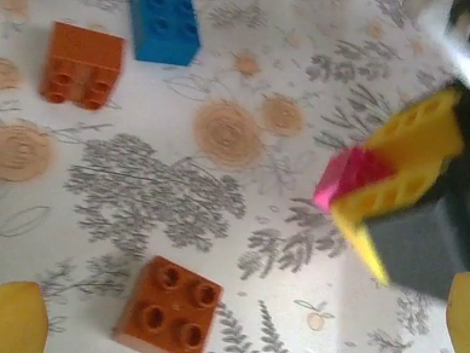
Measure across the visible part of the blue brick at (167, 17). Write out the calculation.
Real span ≈ 3.5 cm
Edges: (132, 20), (196, 15)
Span in pixels = √((196 - 132)² + (20 - 15)²) = 64 px
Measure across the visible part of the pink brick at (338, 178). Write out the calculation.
Real span ≈ 3.6 cm
Edges: (314, 192), (378, 157)
Span in pixels = √((378 - 314)² + (192 - 157)²) = 73 px
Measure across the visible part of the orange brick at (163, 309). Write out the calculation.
Real span ≈ 3.2 cm
Edges: (132, 295), (208, 331)
Span in pixels = √((208 - 132)² + (331 - 295)²) = 84 px
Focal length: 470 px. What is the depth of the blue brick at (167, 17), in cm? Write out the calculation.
Depth = focal length × real span / span in pixels = 470 × 3.5 / 64 = 25.7 cm
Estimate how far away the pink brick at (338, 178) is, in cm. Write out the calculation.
Depth = focal length × real span / span in pixels = 470 × 3.6 / 73 = 23.2 cm
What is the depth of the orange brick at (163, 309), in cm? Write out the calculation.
Depth = focal length × real span / span in pixels = 470 × 3.2 / 84 = 17.9 cm
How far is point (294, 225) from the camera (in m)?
0.248
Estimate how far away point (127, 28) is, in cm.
26.0
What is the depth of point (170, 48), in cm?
24.9
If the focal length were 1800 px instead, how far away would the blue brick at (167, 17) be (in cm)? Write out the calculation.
Depth = focal length × real span / span in pixels = 1800 × 3.5 / 64 = 98.4 cm
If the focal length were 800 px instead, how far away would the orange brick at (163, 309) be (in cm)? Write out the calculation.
Depth = focal length × real span / span in pixels = 800 × 3.2 / 84 = 30.5 cm
